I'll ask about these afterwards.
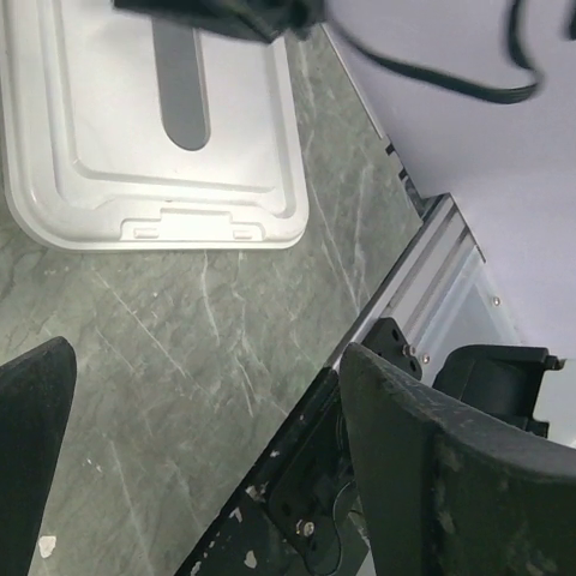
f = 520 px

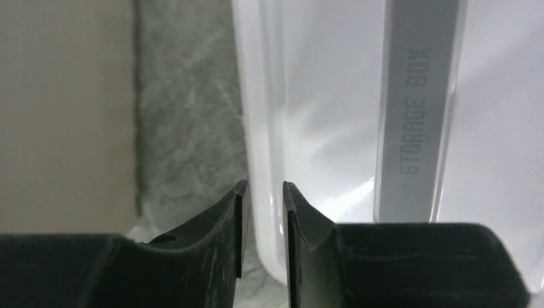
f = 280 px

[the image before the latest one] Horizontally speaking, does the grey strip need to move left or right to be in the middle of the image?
right

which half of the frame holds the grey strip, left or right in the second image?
right

